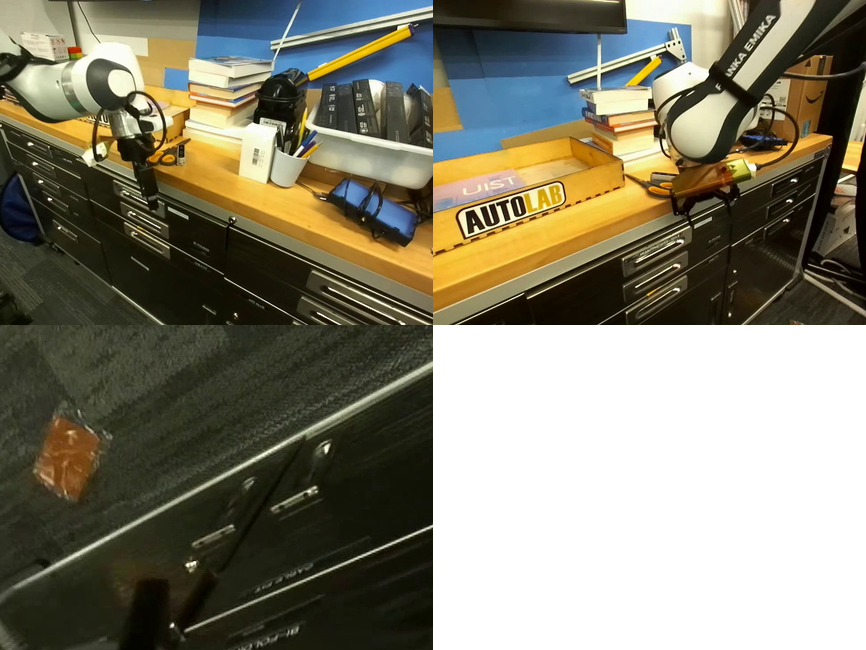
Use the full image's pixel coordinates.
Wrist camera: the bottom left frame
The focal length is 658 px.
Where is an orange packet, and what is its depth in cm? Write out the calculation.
Position in the image: (69, 459)
Opposite edges: (43, 438), (98, 467)
Apparent span = sqrt((98 - 43)**2 + (467 - 438)**2) = 62 px
Actual span ~ 11.1 cm
Distance from the camera = focal length * actual span / apparent span = 658 * 11.1 / 62 = 117.8 cm
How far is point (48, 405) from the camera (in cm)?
114.4
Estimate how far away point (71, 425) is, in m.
1.148
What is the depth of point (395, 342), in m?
0.961
